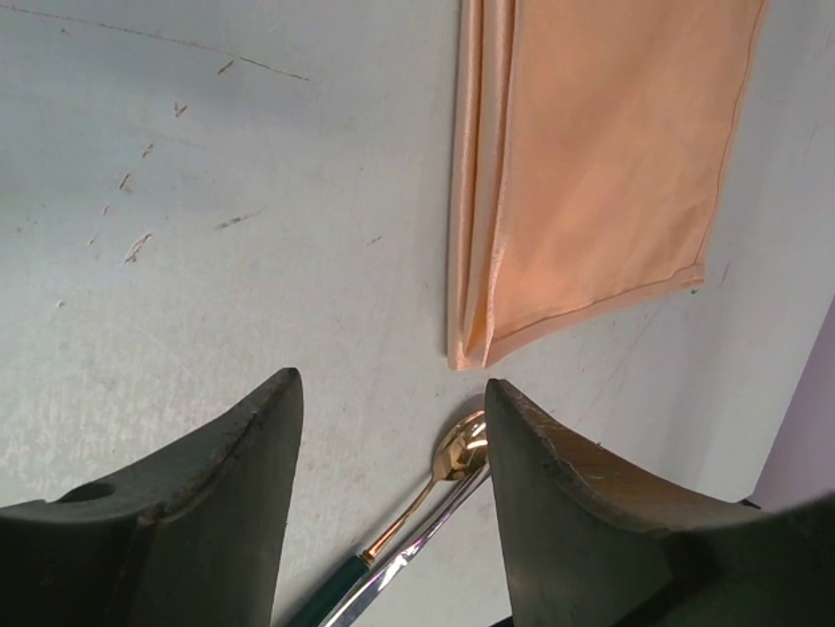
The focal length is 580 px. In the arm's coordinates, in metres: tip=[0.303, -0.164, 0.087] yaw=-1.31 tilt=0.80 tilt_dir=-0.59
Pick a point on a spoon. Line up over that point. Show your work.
Spoon: pixel (460, 451)
Spot straight below the gripper: (259, 307)
Error right in the image ≈ 0.098 m
Error up in the image ≈ -0.102 m
Image right, in the arm's axes = (cos(yaw), sin(yaw)) = (cos(-1.31), sin(-1.31)) = (0.258, -0.966)
Image up, in the arm's axes = (-sin(yaw), cos(yaw)) = (0.966, 0.258)
Move = error right * image right + error up * image up = 0.098 * (0.258, -0.966) + (-0.102) * (0.966, 0.258) = (-0.073, -0.121) m
Goal = tip + move = (0.303, -0.164) + (-0.073, -0.121) = (0.230, -0.285) m
Length of the move = sqrt((-0.073)^2 + (-0.121)^2) = 0.141 m
Lined up before the move (within 0.02 m)? 0.141 >= 0.02, so no
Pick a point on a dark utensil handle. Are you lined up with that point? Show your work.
Dark utensil handle: pixel (342, 580)
Spot straight below the gripper: (259, 307)
Error right in the image ≈ 0.027 m
Error up in the image ≈ -0.149 m
Image right, in the arm's axes = (cos(yaw), sin(yaw)) = (cos(-1.31), sin(-1.31)) = (0.258, -0.966)
Image up, in the arm's axes = (-sin(yaw), cos(yaw)) = (0.966, 0.258)
Move = error right * image right + error up * image up = 0.027 * (0.258, -0.966) + (-0.149) * (0.966, 0.258) = (-0.137, -0.065) m
Goal = tip + move = (0.303, -0.164) + (-0.137, -0.065) = (0.166, -0.229) m
Length of the move = sqrt((-0.137)^2 + (-0.065)^2) = 0.152 m
Lined up (within 0.02 m)? 0.152 >= 0.02, so no
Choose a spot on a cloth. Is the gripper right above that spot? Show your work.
Cloth: pixel (601, 80)
Spot straight below the gripper: (259, 307)
Error right in the image ≈ 0.183 m
Error up in the image ≈ 0.076 m
Image right, in the arm's axes = (cos(yaw), sin(yaw)) = (cos(-1.31), sin(-1.31)) = (0.258, -0.966)
Image up, in the arm's axes = (-sin(yaw), cos(yaw)) = (0.966, 0.258)
Move = error right * image right + error up * image up = 0.183 * (0.258, -0.966) + 0.076 * (0.966, 0.258) = (0.121, -0.157) m
Goal = tip + move = (0.303, -0.164) + (0.121, -0.157) = (0.424, -0.321) m
Length of the move = sqrt(0.121^2 + (-0.157)^2) = 0.198 m
Lined up (within 0.02 m)? 0.198 >= 0.02, so no
